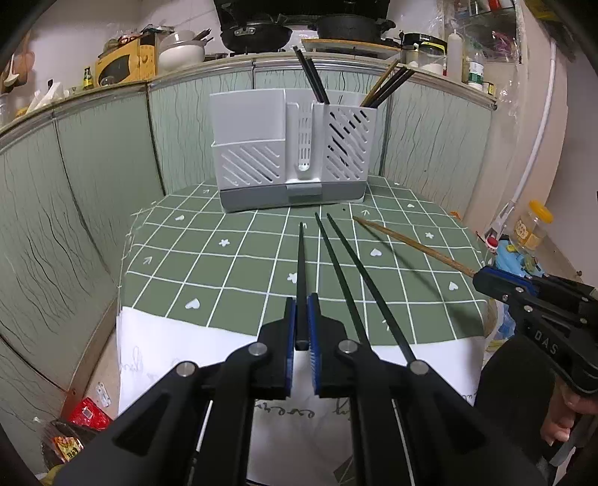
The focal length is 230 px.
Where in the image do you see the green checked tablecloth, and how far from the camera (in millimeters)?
(232, 269), 250 millimeters

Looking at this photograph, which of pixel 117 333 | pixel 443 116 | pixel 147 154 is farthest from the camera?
pixel 147 154

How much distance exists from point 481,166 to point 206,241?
98.3 centimetres

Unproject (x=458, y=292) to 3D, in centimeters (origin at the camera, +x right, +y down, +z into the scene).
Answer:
(19.1, 5.3, 22.5)

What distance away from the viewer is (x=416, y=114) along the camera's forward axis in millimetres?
599

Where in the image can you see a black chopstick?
(301, 269)

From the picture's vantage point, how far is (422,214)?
0.36 metres

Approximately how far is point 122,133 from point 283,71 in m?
0.60

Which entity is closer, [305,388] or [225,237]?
[305,388]

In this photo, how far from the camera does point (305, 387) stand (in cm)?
15.4

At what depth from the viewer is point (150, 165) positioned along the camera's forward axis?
2.513ft

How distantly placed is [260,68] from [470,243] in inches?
29.74

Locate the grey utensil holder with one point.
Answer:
(288, 150)

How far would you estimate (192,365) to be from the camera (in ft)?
0.21

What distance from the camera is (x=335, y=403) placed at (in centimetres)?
14.3

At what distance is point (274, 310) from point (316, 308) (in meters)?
0.12

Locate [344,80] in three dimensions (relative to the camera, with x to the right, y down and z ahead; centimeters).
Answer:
(14.4, -53.2, 57.8)

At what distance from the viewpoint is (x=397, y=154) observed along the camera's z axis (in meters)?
0.70

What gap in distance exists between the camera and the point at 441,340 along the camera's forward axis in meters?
0.18

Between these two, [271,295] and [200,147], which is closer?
[271,295]
